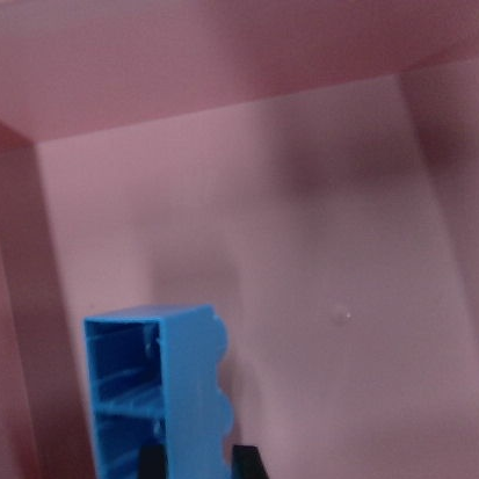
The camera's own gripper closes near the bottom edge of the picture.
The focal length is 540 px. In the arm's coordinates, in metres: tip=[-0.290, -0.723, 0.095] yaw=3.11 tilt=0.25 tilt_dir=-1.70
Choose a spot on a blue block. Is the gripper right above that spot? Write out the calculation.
Blue block: at (166, 430)
Spot straight below the gripper: (199, 458)
Error right in the picture ~ -0.010 m
Error up in the picture ~ 0.011 m
Picture right, in the arm's axes = (cos(yaw), sin(yaw)) = (cos(3.11), sin(3.11)) = (-1.000, 0.032)
Picture up, in the arm's axes = (-sin(yaw), cos(yaw)) = (-0.032, -1.000)
Move = error right * picture right + error up * picture up = -0.010 * (-1.000, 0.032) + 0.011 * (-0.032, -1.000) = (0.010, -0.011) m
New position = tip + move = (-0.290, -0.723) + (0.010, -0.011) = (-0.280, -0.734) m
Distance to move = sqrt(0.010**2 + (-0.011)**2) = 0.015 m
Lined up (within 0.02 m)? 0.015 < 0.02, so yes
